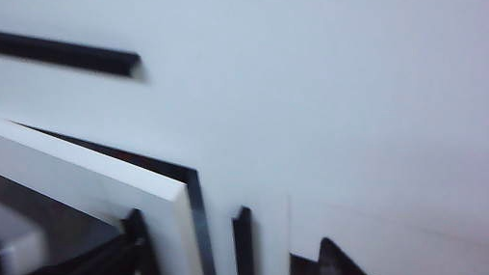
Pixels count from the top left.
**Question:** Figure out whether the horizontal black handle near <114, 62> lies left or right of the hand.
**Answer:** Left

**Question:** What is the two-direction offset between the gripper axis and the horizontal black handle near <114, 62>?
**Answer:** 40mm left, then 52mm down

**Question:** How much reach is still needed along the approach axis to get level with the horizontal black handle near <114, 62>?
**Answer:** 173mm

